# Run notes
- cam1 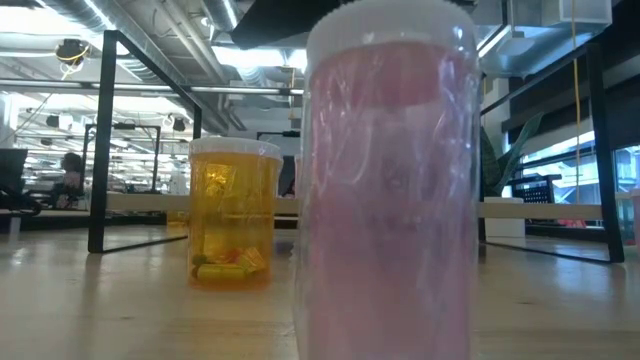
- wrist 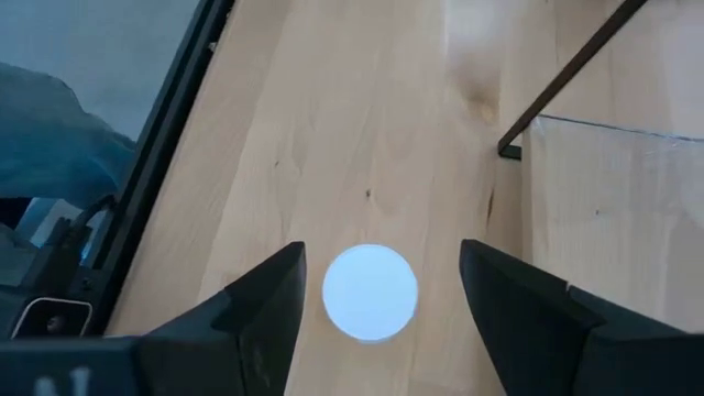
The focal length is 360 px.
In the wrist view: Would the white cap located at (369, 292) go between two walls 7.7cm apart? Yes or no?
yes
